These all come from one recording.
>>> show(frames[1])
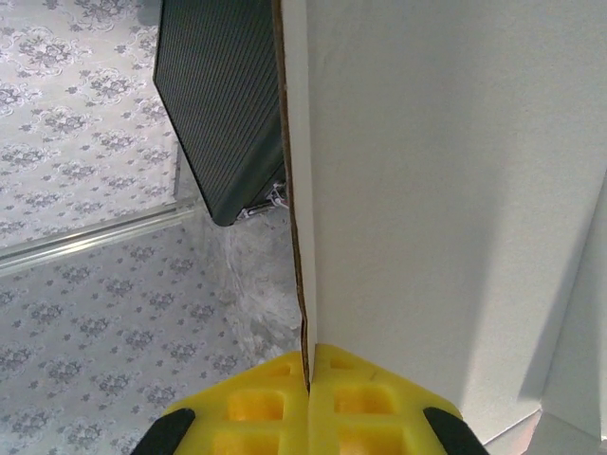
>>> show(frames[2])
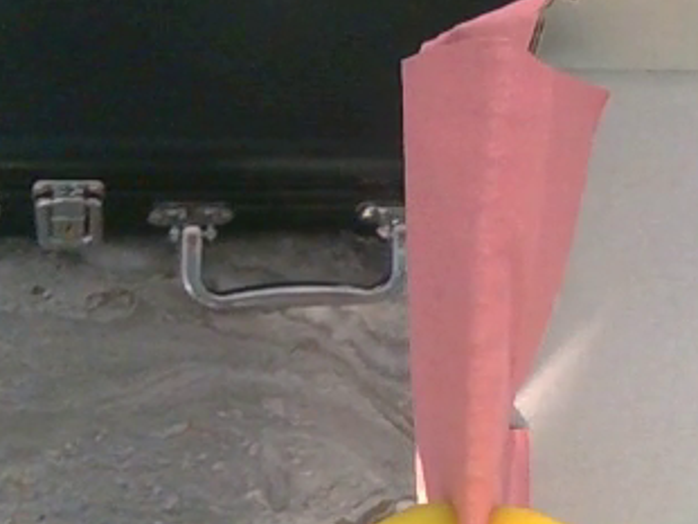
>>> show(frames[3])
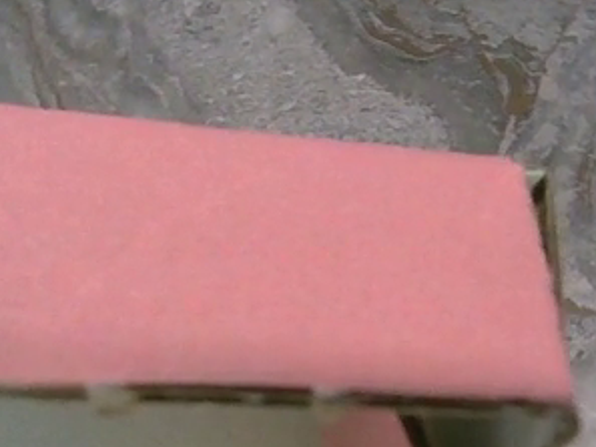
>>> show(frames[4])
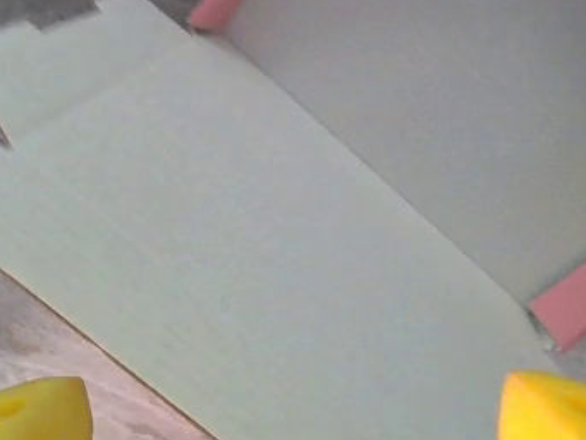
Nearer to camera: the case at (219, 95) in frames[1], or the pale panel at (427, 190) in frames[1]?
The pale panel.

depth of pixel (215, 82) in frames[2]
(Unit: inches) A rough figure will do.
16 in.

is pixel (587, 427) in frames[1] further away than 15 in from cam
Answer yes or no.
No.

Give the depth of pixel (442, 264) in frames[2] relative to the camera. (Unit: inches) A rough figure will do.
3 in.

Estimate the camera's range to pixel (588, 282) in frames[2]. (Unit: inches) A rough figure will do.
4 in.

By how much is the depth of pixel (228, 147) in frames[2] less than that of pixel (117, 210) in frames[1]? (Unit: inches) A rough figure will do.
15 in.

